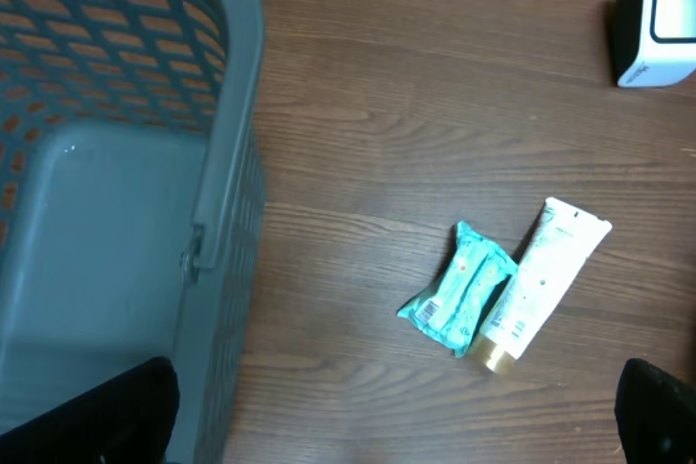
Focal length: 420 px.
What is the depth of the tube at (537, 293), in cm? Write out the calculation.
Real span ≈ 20.4 cm
Endpoints: (497, 373), (580, 210)
Span in the image = √((580 − 497)² + (373 − 210)²) = 183 px
Depth = focal length × real span / span in the image = 420 × 20.4 / 183 = 46.8 cm
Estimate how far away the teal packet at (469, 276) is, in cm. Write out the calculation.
Real span ≈ 12.2 cm
Endpoints: (429, 336), (493, 242)
Span in the image = √((493 − 429)² + (336 − 242)²) = 114 px
Depth = focal length × real span / span in the image = 420 × 12.2 / 114 = 44.9 cm
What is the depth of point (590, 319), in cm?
48.6
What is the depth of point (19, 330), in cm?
42.0
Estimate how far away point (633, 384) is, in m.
0.082
